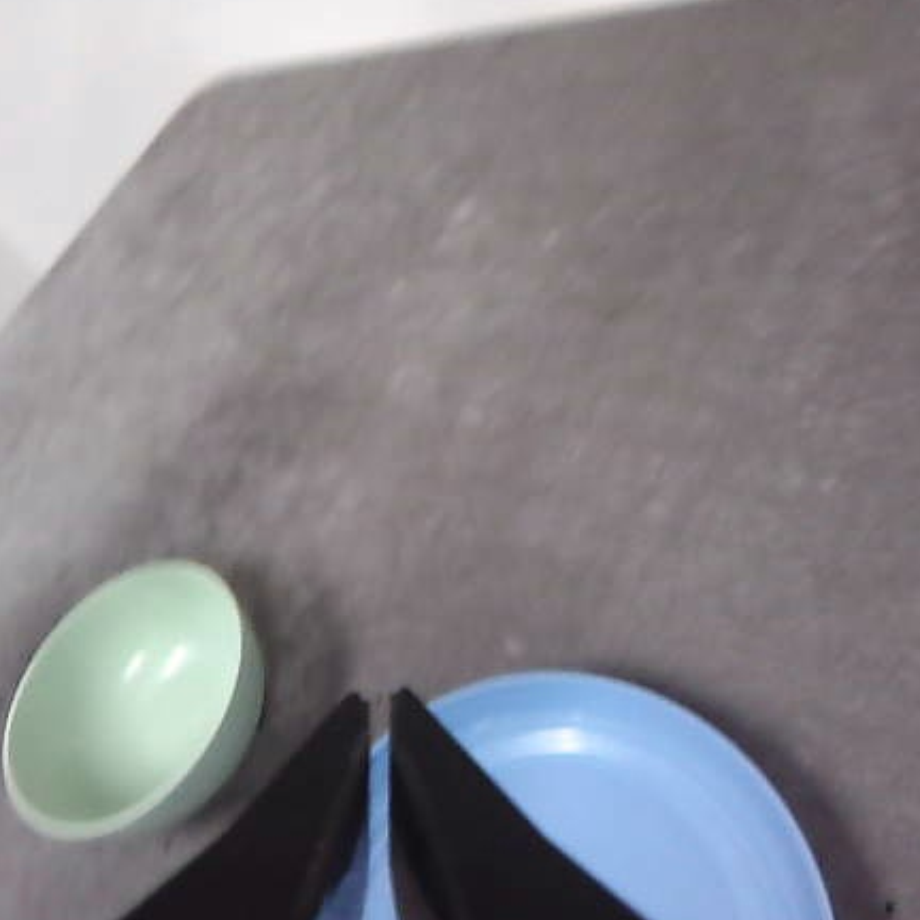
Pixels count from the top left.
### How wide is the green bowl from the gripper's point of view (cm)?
Edge to edge, the green bowl spans 13.5 cm.

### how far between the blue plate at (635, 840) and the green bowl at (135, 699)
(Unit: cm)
The blue plate and the green bowl are 27.2 cm apart.

